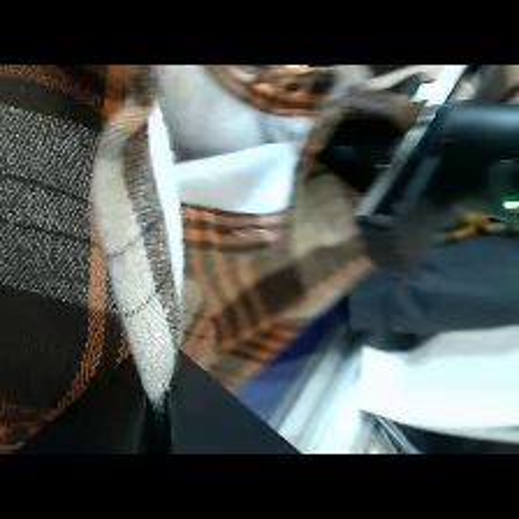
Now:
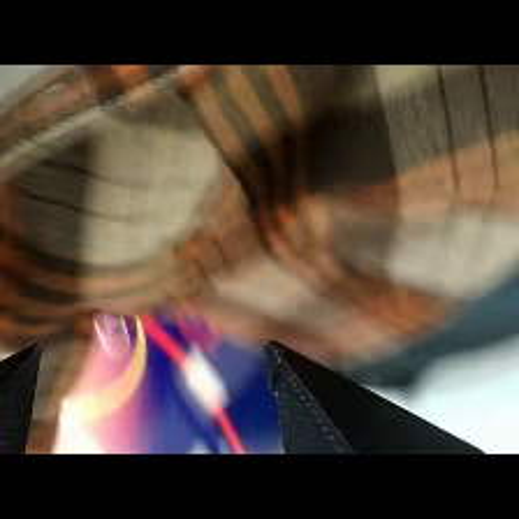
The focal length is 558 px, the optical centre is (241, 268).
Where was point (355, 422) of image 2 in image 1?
on the gripper
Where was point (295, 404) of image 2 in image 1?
on the gripper
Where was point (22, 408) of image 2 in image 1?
on the gripper
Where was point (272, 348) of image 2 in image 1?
on the gripper
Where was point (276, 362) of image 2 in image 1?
on the gripper
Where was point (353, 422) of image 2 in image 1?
on the gripper
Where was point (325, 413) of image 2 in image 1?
on the gripper
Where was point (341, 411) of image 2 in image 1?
on the gripper
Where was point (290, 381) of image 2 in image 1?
on the gripper
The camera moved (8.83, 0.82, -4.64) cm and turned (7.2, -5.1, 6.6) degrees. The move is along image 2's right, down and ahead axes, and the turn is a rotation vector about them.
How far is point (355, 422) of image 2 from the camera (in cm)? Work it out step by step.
Match in image 1: it moves with the camera, so can't triangulate
Estimated depth ≈ 11.2 cm
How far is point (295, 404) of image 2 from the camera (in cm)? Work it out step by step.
Match in image 1: it moves with the camera, so can't triangulate
Estimated depth ≈ 14.0 cm
